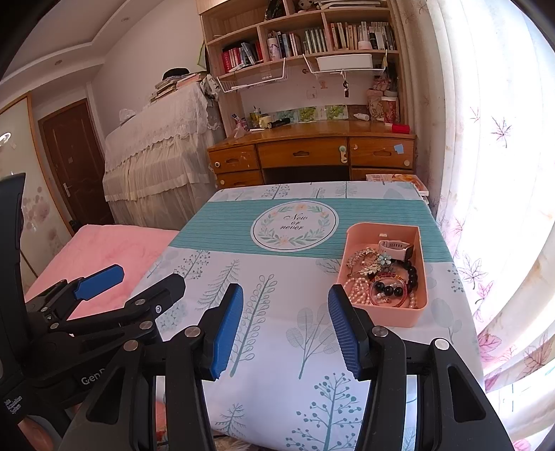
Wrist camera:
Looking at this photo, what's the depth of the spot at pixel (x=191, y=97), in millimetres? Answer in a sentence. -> The spot at pixel (x=191, y=97) sits 1176 mm from the camera.
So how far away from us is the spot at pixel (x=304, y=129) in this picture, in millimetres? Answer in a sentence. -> From where the picture was taken, the spot at pixel (x=304, y=129) is about 1138 mm away.
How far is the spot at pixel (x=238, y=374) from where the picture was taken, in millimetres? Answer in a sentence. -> The distance between the lens and the spot at pixel (x=238, y=374) is 230 mm.
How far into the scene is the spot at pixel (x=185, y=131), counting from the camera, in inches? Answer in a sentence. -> The depth of the spot at pixel (x=185, y=131) is 48.8 in.
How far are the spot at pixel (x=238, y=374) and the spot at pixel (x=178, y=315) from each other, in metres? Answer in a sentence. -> The Euclidean distance from the spot at pixel (x=238, y=374) to the spot at pixel (x=178, y=315) measures 0.161 m.
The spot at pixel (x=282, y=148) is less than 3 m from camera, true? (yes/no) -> yes
